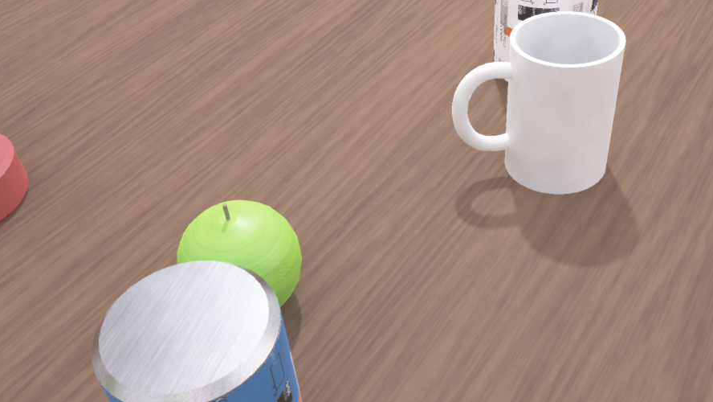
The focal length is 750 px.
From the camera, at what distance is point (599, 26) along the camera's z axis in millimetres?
471

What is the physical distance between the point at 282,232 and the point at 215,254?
0.127 feet

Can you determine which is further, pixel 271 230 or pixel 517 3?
pixel 517 3

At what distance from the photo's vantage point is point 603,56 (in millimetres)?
479

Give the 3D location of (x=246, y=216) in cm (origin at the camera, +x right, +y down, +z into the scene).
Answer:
(-6.0, 0.8, 40.8)

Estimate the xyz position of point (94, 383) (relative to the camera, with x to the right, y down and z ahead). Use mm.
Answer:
(-143, 99, 412)

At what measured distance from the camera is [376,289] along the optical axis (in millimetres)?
444

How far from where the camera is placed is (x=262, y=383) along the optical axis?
0.283 m

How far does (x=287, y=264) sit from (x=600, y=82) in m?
0.209

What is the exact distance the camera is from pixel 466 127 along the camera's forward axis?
1.596 ft

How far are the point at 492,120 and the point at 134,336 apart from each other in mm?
348

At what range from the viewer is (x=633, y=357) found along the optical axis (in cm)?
39.2

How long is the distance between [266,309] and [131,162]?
1.012 feet

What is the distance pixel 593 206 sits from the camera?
48.1 cm

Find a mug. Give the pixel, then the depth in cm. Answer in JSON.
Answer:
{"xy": [552, 100], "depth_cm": 44.8}

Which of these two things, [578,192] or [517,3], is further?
[517,3]

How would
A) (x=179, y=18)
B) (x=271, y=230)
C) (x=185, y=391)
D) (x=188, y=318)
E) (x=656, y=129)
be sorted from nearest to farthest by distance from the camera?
(x=185, y=391) → (x=188, y=318) → (x=271, y=230) → (x=656, y=129) → (x=179, y=18)

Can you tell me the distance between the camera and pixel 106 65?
0.678m
